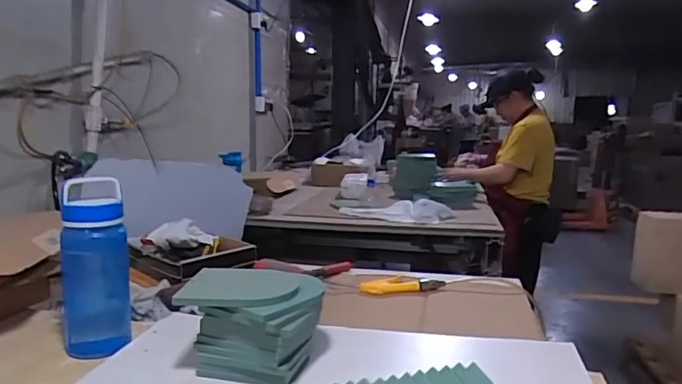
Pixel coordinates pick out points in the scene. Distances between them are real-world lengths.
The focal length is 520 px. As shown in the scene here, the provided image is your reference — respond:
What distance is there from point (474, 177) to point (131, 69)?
1.63 m

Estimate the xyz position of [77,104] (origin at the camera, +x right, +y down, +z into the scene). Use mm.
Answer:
(-883, -294, 1751)

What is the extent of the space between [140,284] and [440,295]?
2.396 ft

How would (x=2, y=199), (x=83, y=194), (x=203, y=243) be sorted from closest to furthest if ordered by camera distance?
(x=83, y=194)
(x=203, y=243)
(x=2, y=199)

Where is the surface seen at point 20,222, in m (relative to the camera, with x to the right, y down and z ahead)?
(-0.759, 0.072, 1.237)

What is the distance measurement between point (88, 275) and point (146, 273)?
37.5cm

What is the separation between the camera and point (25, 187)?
5.116ft

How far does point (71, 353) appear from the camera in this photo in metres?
0.88

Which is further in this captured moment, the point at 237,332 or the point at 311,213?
the point at 311,213

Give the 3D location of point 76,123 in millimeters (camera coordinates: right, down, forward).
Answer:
(-882, -230, 1743)

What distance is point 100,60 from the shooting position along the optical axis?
1836 mm

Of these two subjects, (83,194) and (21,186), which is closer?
(83,194)

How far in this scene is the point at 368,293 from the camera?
1223 millimetres

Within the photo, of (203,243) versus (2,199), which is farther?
(2,199)

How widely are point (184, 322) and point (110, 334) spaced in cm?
13.0

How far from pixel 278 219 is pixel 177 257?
0.88 metres

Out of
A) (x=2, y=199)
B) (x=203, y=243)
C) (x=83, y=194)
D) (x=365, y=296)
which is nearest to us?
(x=83, y=194)

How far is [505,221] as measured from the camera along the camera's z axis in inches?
103.13

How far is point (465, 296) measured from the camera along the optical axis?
125.2 cm

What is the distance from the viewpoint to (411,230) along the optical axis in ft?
6.85

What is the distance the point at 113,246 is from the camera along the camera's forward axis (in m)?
0.89

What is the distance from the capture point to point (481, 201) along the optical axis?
2.53 meters

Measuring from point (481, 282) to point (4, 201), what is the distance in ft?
4.47
